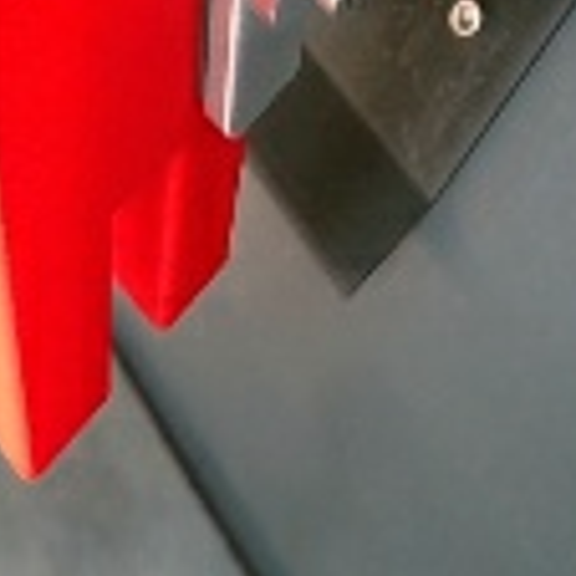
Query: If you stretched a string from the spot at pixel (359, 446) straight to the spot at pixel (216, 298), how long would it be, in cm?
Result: 7.6
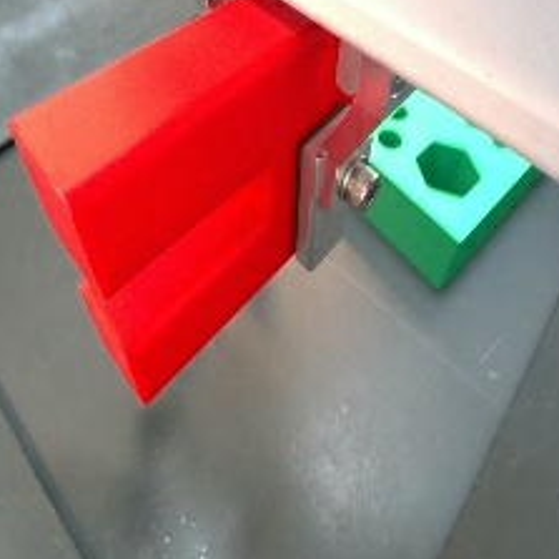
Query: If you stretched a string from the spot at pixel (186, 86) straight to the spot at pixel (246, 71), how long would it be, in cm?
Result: 1.4
